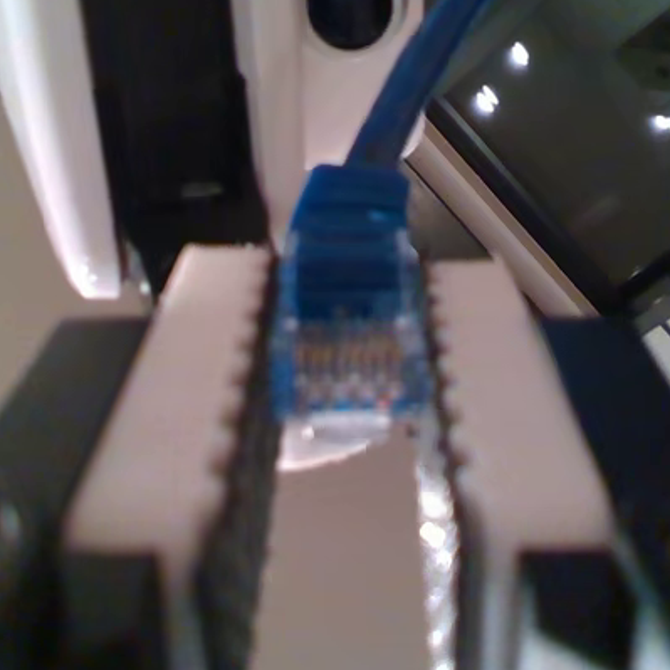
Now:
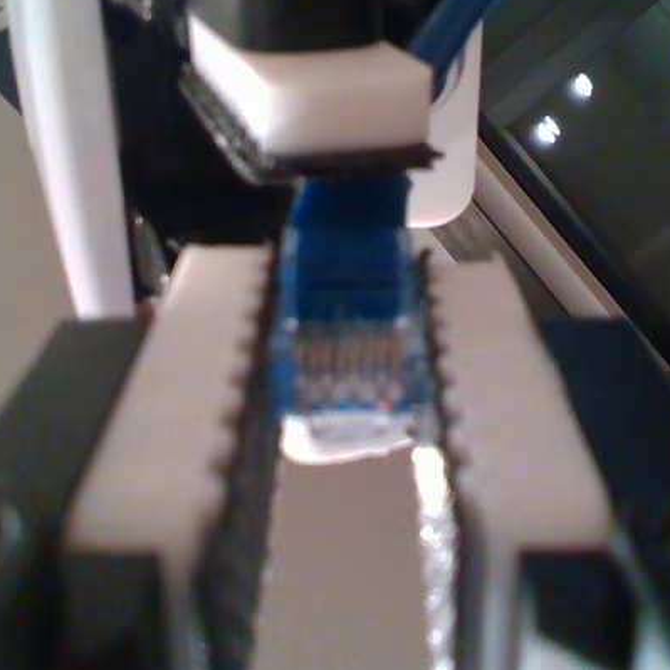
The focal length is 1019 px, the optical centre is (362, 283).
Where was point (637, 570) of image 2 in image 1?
on the gripper
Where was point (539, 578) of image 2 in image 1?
on the gripper
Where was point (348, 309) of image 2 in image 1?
moved
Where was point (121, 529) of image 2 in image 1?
on the gripper
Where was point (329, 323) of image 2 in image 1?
moved
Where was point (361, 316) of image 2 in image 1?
moved
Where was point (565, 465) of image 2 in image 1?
moved
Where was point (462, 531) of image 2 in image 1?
on the gripper
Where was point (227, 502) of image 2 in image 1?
on the gripper
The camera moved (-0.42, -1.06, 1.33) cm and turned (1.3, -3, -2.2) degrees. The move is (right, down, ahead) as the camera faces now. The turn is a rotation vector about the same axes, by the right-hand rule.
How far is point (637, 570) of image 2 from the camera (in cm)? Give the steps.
Match in image 1: it moves with the camera, so can't triangulate
Estimated depth ≈ 7.4 cm
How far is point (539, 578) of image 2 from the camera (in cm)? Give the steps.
Match in image 1: it moves with the camera, so can't triangulate
Estimated depth ≈ 7.6 cm
